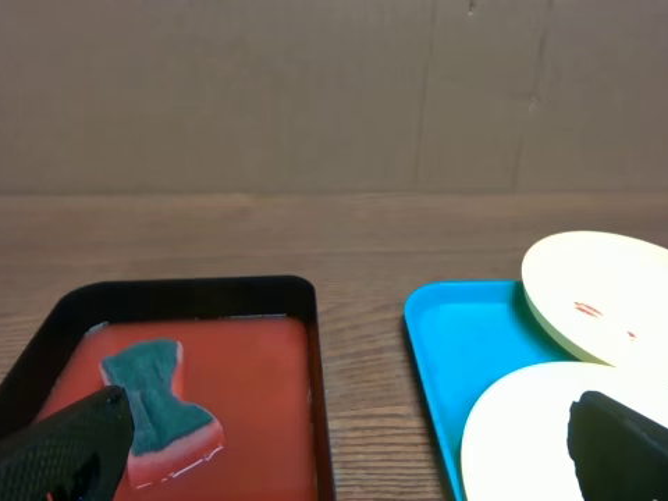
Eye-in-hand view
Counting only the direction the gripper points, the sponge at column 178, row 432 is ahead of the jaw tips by 11 centimetres.
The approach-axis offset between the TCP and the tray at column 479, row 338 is 23 centimetres.
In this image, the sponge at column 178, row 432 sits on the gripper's left.
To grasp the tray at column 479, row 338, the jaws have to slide right.
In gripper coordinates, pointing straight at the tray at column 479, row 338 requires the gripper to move down.
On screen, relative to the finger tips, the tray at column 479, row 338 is higher.
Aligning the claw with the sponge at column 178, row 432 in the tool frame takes 10 centimetres left and 13 centimetres down.
